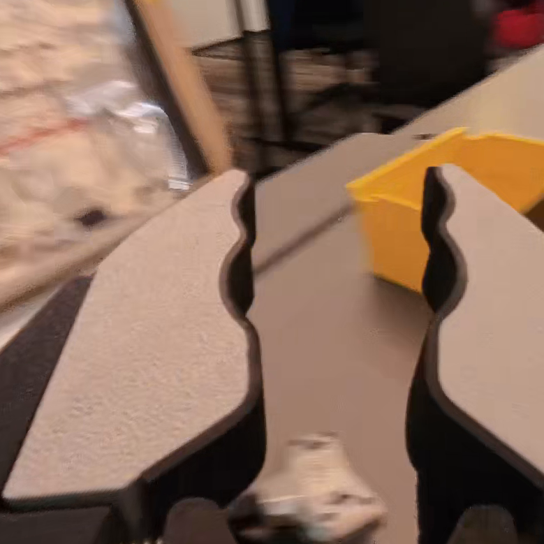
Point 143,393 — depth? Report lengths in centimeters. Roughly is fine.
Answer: approximately 8 centimeters
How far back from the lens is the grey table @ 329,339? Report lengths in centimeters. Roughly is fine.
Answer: approximately 51 centimeters
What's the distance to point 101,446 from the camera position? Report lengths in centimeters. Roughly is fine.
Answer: approximately 7 centimeters
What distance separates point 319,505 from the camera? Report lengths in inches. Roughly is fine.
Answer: approximately 13 inches
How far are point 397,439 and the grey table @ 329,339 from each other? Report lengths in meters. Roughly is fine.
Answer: approximately 0.13 meters
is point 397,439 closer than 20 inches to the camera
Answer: yep
